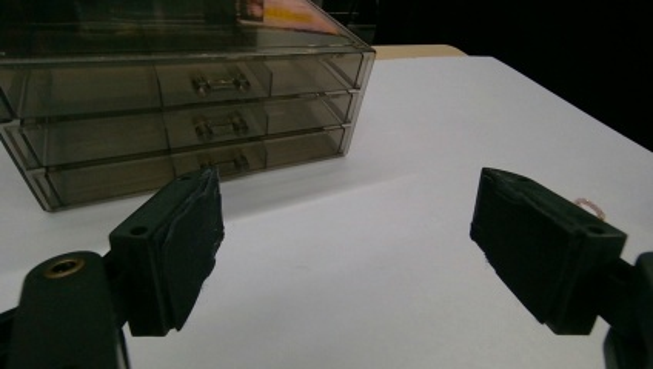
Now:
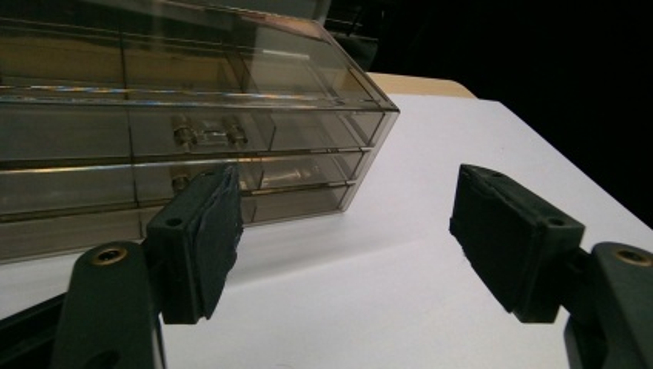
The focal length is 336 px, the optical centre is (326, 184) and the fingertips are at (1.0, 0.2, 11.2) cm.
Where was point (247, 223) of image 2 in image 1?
[261, 169]
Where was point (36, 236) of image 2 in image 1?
[95, 183]
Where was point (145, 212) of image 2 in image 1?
[177, 158]
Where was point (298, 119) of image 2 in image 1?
[288, 65]
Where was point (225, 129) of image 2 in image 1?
[231, 77]
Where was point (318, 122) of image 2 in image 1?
[306, 67]
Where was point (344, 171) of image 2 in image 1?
[337, 114]
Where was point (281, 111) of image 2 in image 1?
[273, 58]
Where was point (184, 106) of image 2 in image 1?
[192, 59]
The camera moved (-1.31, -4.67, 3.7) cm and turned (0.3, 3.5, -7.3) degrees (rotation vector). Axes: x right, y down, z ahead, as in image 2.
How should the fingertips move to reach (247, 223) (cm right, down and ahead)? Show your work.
In image 1: (261, 169)
Lens distortion: small
With the camera's turn undone = (261, 169) rotated by (-0.3, -3.5, 7.3) degrees = (242, 161)
Shift in y = 161 − 223 = -62 px
Pixels from centre = 161 − 184 = -23 px
Depth = (focal length × move down − pixels from centre × move ahead) / shift = (336 × (-4.67) − (-23) × 3.7) / (-62) = (-1569.12 − (-85.1)) / (-62) = -1484.02 / (-62) = 23.9 cm
Right of the camera = (x − centre x) × depth / focal length = (247 − 326) × 23.9 / 336 = -5.6 cm
Down from the camera = (y − centre y) × depth / focal length = (223 − 184) × 23.9 / 336 = 2.8 cm
Offset = (right, down, depth) − fingertips = (-5.6, 2.8, 23.9) − (1.0, 0.2, 11.2) = (-6.6, 2.6, 12.7) cm
Between the fingers? no
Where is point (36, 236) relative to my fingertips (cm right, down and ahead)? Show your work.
In image 1: (95, 183)
Lens distortion: small
With the camera's turn undone = (95, 183) rotated by (-0.3, -3.5, 7.3) degrees = (66, 153)
Shift in y = 153 − 236 = -83 px
Pixels from centre = 153 − 184 = -31 px
Depth = (focal length × move down − pixels from centre × move ahead) / shift = (336 × (-4.67) − (-31) × 3.7) / (-83) = (-1569.12 − (-114.7)) / (-83) = -1454.42 / (-83) = 17.5 cm
Right of the camera ≈ -15.3 cm
Down from the camera ≈ 2.7 cm
Offset = (right, down, depth) − fingertips = (-15.3, 2.7, 17.5) − (1.0, 0.2, 11.2) = (-16.3, 2.5, 6.3) cm
Between the fingers? no
